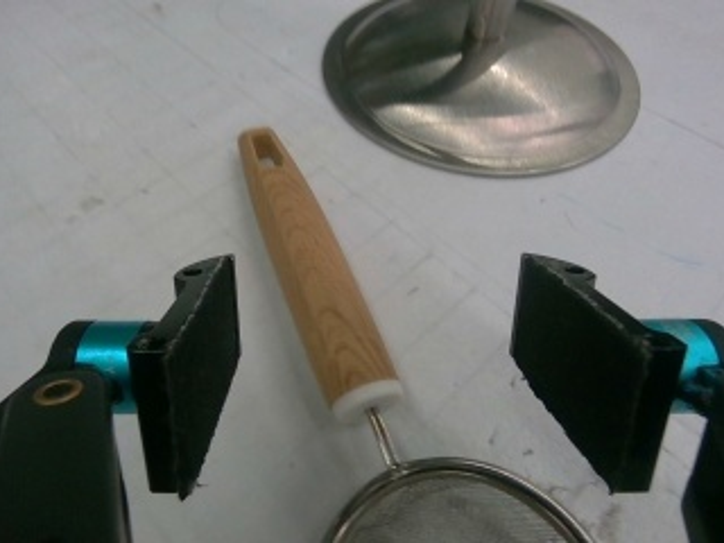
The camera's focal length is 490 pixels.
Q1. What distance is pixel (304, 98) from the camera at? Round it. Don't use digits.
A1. Twenty-three centimetres

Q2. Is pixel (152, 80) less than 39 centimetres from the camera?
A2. Yes

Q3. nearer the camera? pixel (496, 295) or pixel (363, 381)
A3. Pixel (363, 381)

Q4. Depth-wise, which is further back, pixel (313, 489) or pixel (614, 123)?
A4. Pixel (614, 123)

